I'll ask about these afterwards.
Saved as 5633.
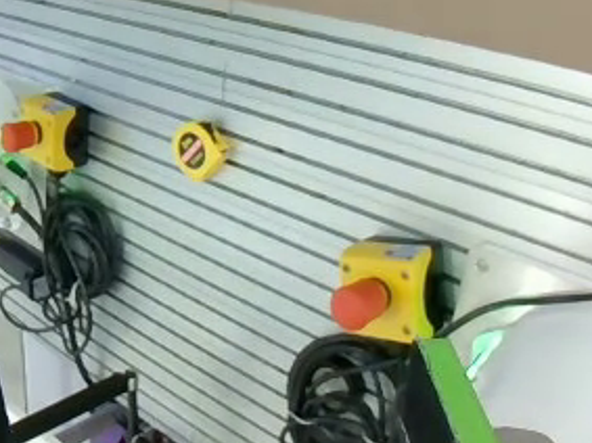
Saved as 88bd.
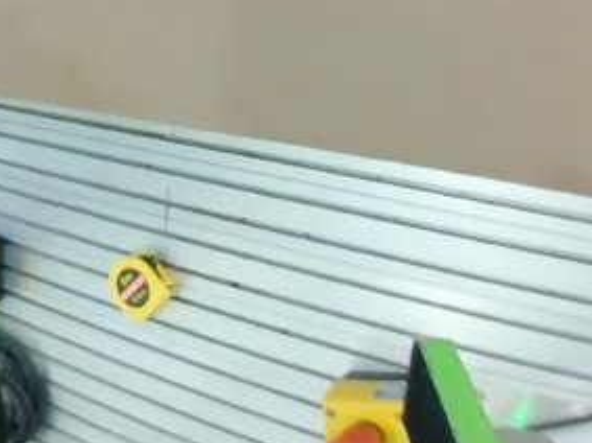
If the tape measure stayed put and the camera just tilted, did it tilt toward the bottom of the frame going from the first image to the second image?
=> no
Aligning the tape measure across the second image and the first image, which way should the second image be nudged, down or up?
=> up
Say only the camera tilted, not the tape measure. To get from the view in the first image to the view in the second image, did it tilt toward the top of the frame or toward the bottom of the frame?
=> toward the top of the frame
